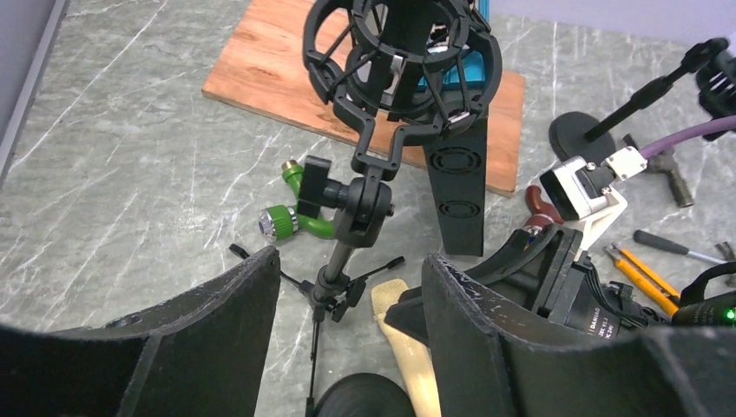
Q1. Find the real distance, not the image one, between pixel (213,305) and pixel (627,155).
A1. 264 mm

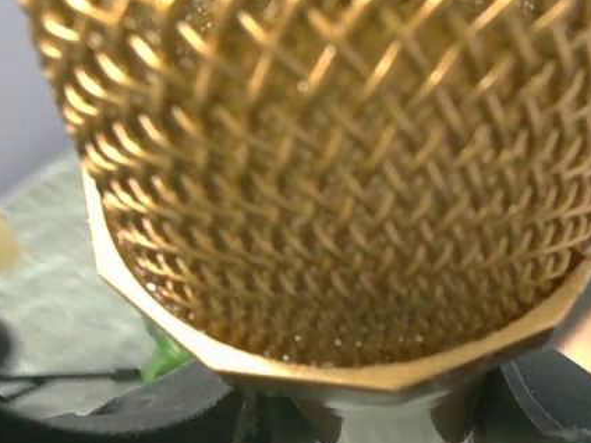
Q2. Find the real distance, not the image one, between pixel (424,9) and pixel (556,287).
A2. 39 mm

